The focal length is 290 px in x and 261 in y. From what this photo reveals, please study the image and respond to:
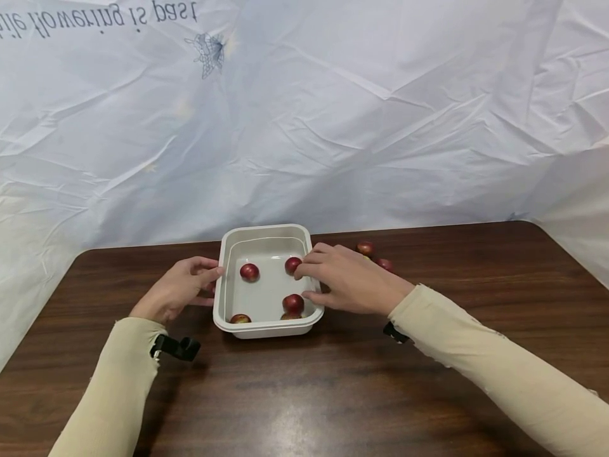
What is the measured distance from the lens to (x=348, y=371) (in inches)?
17.07

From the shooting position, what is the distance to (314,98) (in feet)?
1.362

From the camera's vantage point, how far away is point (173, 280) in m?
0.398

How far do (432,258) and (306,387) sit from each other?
347 millimetres

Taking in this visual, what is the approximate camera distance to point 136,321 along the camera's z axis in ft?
1.126

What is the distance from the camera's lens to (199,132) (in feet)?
1.440

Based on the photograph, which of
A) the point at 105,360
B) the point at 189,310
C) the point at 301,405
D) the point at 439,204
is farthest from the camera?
the point at 439,204

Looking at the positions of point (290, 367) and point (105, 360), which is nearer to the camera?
point (105, 360)

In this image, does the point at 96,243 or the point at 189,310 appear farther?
the point at 96,243

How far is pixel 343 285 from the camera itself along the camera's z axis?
36.6 centimetres

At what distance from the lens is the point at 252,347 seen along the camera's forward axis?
45.6 centimetres

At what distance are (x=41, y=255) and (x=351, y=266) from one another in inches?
22.91

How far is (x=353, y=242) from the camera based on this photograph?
0.595 meters

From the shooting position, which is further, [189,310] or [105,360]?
[189,310]

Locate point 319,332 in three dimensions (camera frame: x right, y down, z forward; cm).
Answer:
(2.4, 18.9, 48.5)

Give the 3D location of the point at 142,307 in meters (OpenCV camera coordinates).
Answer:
(-0.204, 0.111, 0.356)

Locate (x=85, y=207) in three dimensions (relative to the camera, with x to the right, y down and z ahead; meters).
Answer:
(-0.406, -0.043, 0.512)

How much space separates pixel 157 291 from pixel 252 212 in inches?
10.12

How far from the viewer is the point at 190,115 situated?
39.7 centimetres

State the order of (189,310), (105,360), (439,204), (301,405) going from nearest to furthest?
(105,360)
(301,405)
(189,310)
(439,204)

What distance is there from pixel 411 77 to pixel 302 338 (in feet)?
1.444

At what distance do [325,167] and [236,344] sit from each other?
348 mm

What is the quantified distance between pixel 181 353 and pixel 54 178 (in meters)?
0.382
